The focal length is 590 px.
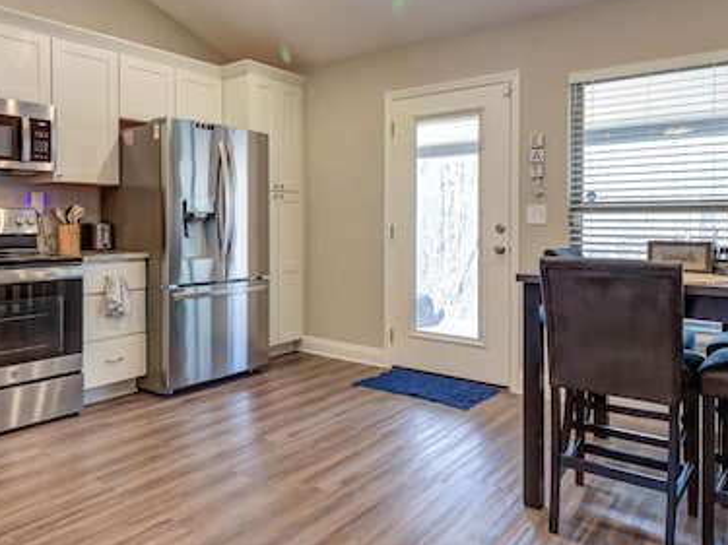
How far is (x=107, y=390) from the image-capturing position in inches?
144

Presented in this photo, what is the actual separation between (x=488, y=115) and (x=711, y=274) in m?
1.93

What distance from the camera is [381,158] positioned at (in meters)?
4.43

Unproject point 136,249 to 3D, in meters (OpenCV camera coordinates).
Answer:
(-1.49, -0.16, 3.79)

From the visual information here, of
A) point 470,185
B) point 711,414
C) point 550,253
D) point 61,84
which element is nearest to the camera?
point 711,414

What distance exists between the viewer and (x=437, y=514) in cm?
236

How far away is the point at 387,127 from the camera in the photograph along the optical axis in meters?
4.37

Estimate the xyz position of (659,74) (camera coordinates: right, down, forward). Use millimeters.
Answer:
(1644, -1115, 3349)

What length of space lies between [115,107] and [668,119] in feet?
11.0

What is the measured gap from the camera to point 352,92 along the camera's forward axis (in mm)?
4542

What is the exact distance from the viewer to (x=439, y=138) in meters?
4.17

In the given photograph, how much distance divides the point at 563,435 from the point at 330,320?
8.33 ft

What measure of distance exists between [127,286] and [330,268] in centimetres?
168

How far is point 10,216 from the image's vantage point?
11.2ft

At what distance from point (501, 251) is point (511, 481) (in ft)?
5.53

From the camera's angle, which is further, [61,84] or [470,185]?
[470,185]

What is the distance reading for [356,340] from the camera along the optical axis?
15.4ft

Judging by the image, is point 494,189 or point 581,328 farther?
point 494,189

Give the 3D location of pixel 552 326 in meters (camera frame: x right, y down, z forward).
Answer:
(0.67, 0.19, 2.19)

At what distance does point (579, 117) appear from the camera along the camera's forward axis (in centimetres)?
361

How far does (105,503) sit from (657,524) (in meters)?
2.10

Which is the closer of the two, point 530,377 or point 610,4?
point 530,377

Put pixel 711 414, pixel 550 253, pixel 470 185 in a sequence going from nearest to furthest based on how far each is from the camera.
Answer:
pixel 711 414 → pixel 550 253 → pixel 470 185
